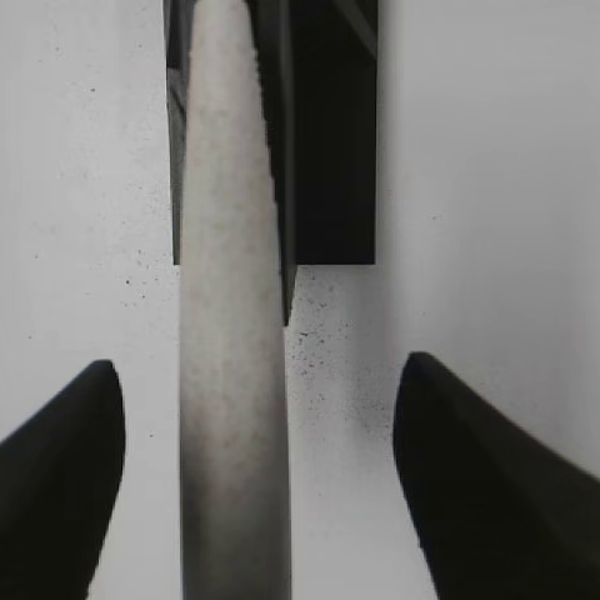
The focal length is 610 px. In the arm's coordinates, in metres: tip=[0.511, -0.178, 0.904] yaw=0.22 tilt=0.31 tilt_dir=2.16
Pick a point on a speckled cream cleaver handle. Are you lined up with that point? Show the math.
Speckled cream cleaver handle: at (233, 409)
Spot straight below the gripper: (261, 405)
Gap right in the picture ≈ -0.003 m
Gap up in the picture ≈ 0.007 m
Picture right, in the arm's axes = (cos(yaw), sin(yaw)) = (cos(0.22), sin(0.22)) = (0.976, 0.218)
Picture up, in the arm's axes = (-sin(yaw), cos(yaw)) = (-0.218, 0.976)
Move = gap right × picture right + gap up × picture up = -0.003 × (0.976, 0.218) + 0.007 × (-0.218, 0.976) = (-0.004, 0.006) m
Target = tip + move = (0.511, -0.178) + (-0.004, 0.006) = (0.507, -0.172) m
Length of the move = √((-0.004)² + 0.006²) = 0.007 m
Lined up (within 0.02 m)? 0.007 < 0.02, so yes
